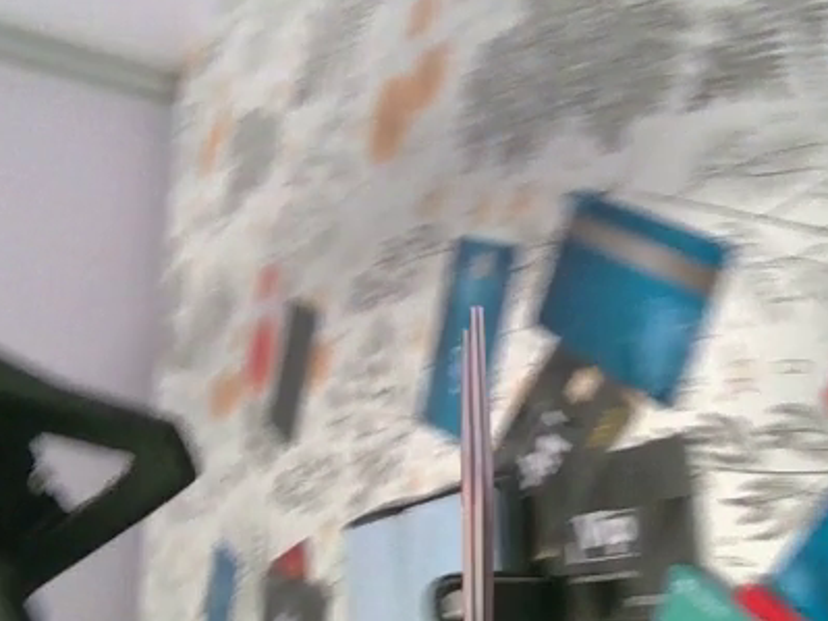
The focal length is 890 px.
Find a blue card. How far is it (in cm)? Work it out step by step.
Location: (636, 266)
Edges: (599, 365), (655, 218)
Size in pixels = sqrt((655 - 599)^2 + (365 - 218)^2) = 157 px
Real size ≈ 5.3 cm
Depth = focal length * real size / size in pixels = 890 * 5.3 / 157 = 30.0 cm
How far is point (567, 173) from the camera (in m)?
0.34
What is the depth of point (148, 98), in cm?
91.7
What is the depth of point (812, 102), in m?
0.24
